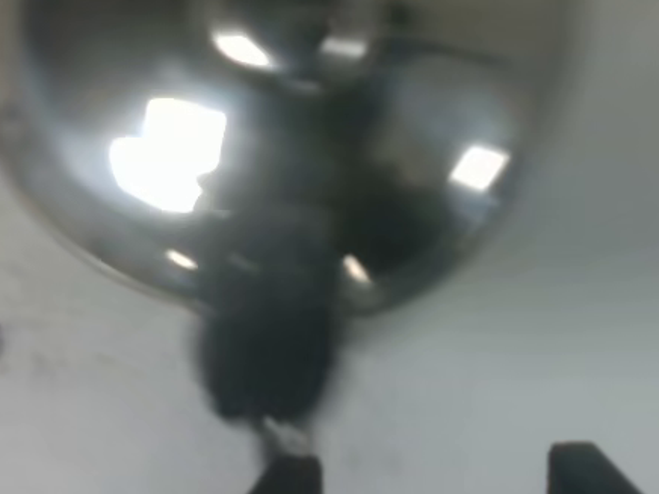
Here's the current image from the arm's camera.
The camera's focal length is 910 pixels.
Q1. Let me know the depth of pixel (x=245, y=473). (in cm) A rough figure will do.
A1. 21 cm

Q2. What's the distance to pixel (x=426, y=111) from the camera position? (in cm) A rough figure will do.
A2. 20 cm

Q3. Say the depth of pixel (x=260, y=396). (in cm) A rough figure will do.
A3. 20 cm

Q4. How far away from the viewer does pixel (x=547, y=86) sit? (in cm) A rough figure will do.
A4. 20 cm

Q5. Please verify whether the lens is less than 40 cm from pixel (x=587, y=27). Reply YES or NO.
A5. YES

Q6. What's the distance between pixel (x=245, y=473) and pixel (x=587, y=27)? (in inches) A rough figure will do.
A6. 5 in

